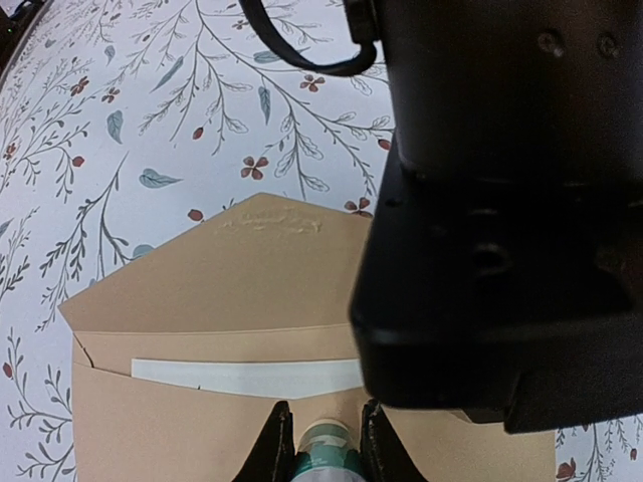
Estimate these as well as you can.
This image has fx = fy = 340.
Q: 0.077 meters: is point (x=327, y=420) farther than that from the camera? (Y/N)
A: Y
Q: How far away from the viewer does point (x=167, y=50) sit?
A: Close to 0.202 meters.
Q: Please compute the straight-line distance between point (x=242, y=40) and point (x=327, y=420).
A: approx 0.224 meters
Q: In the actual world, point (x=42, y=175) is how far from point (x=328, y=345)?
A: Somewhere around 0.209 meters.
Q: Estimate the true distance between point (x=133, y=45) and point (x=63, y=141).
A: ~0.094 meters
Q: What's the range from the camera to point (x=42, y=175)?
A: Approximately 0.171 meters.
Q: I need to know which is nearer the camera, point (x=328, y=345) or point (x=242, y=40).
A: Point (x=328, y=345), it seems.
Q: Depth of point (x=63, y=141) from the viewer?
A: Maybe 0.179 meters.
